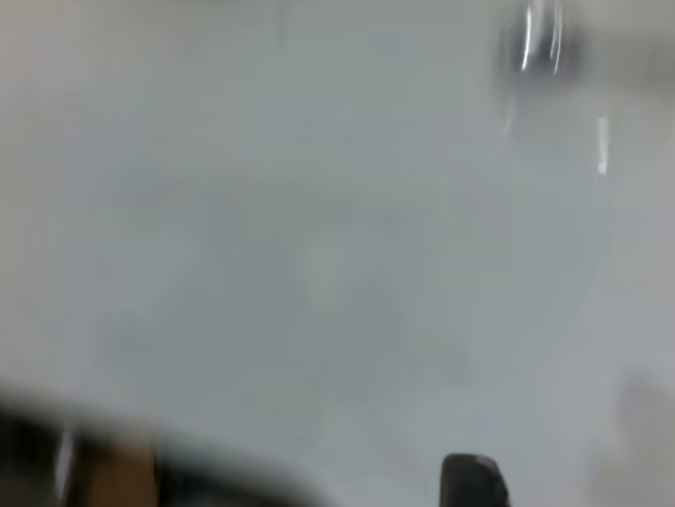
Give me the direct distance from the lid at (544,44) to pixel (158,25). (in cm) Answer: About 19.5 centimeters, straight-line.
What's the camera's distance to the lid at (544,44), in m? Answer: Its depth is about 0.376 meters.
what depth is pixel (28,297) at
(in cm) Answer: Depth: 46.2 centimeters.
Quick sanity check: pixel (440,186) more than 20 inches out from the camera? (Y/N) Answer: N
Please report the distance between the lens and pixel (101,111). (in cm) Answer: Its depth is about 45.1 centimeters.
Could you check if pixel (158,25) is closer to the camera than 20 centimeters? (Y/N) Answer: N
